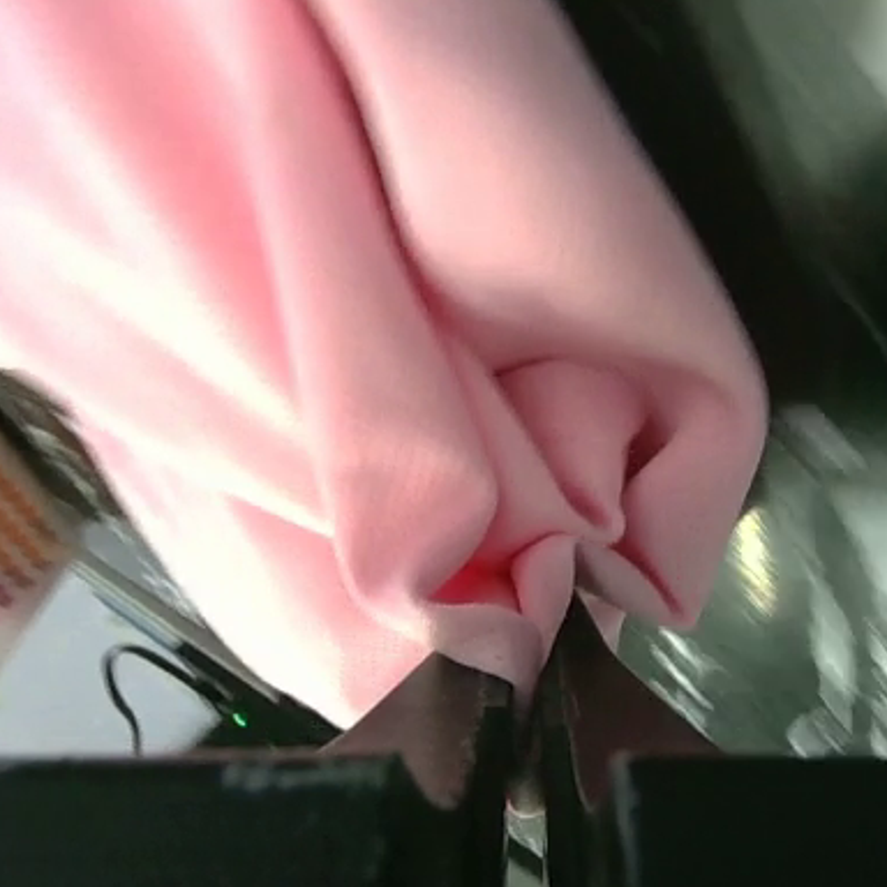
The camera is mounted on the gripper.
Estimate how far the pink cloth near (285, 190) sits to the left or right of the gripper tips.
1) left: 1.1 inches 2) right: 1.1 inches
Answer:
1
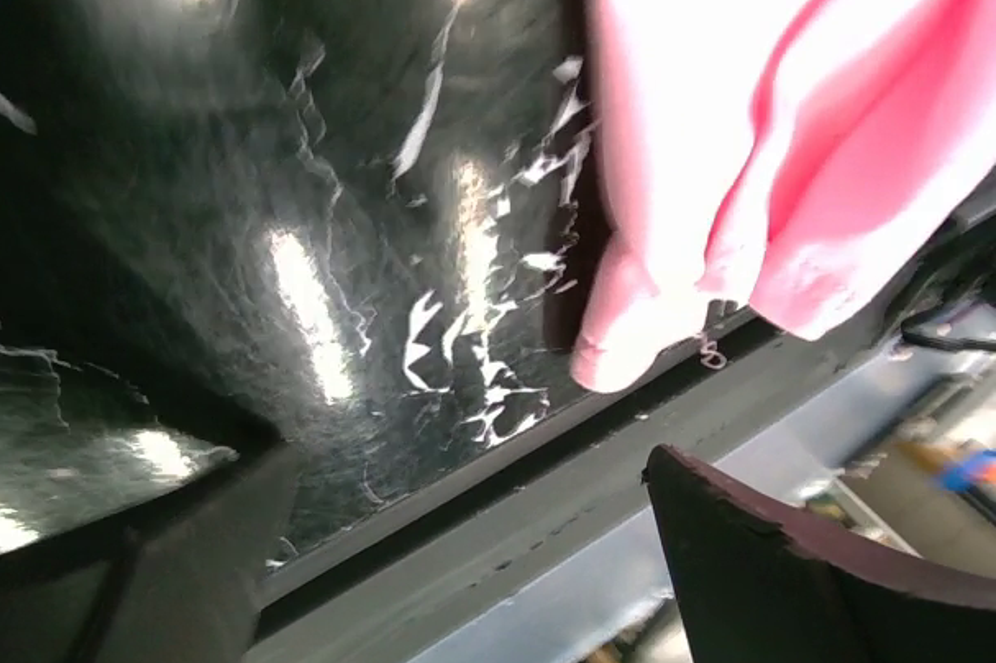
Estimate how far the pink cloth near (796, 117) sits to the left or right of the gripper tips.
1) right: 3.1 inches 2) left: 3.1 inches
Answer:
1
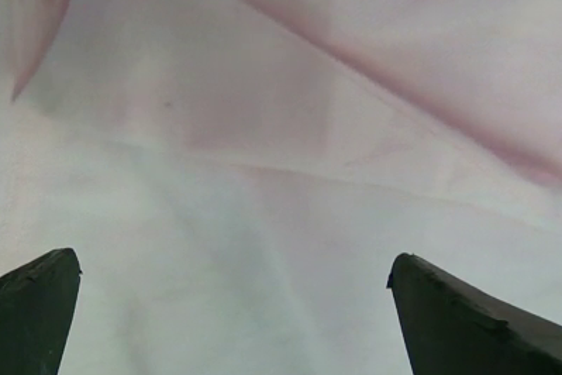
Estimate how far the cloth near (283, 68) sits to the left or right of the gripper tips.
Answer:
Right: 0.6 inches.
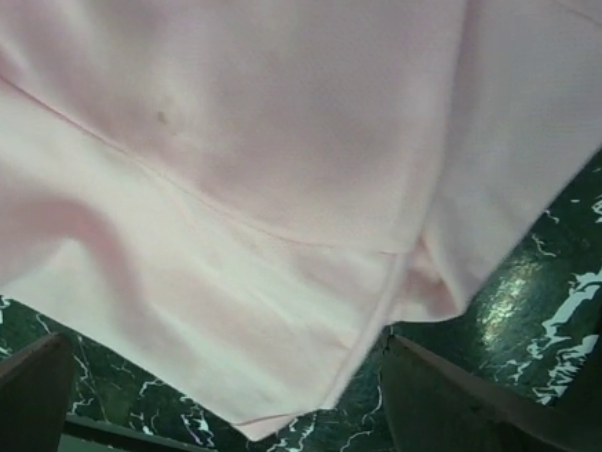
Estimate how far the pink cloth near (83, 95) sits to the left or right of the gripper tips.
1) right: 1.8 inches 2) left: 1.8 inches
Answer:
2
